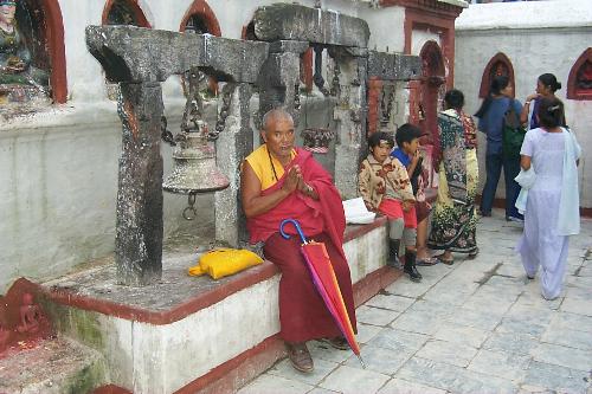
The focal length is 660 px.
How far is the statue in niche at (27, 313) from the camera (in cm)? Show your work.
Endpoints: (29, 293), (26, 333)
Real size ≈ 26.8 cm
Size in the image = √((29 − 26)² + (333 − 293)²) = 40 px
Depth = focal length × real size ÷ size in the image = 660 × 26.8 ÷ 40 = 442.2 cm
